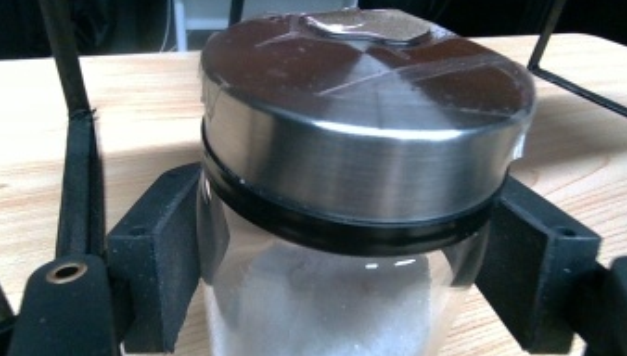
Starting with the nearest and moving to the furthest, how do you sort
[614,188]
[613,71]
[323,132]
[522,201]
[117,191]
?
[323,132] → [522,201] → [117,191] → [614,188] → [613,71]

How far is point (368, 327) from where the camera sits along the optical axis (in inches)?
2.85

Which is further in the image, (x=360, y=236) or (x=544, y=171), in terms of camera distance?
(x=544, y=171)

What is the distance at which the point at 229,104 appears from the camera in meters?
0.06

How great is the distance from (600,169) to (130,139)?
20.4 cm

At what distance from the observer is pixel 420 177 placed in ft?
0.20

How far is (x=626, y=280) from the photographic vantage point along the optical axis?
6.4 centimetres

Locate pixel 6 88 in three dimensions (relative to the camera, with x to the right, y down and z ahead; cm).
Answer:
(-14.4, -4.2, 17.8)

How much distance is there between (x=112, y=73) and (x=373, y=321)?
0.19 metres

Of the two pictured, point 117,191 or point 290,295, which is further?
point 117,191

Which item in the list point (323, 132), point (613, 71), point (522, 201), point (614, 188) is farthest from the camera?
point (613, 71)

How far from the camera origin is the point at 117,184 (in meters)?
0.12

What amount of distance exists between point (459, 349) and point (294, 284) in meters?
0.04

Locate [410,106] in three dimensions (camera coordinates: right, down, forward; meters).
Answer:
(0.015, -0.011, 0.063)

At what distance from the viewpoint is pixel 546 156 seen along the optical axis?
191 millimetres

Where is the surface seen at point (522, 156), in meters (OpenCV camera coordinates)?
(0.095, -0.010, 0.188)

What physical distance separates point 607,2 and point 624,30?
9.5cm

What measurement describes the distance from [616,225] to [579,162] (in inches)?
1.76

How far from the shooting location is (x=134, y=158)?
0.14 m

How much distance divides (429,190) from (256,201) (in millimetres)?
27

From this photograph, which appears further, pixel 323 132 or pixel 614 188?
pixel 614 188

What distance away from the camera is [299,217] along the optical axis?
6.4 cm

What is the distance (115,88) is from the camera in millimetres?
190
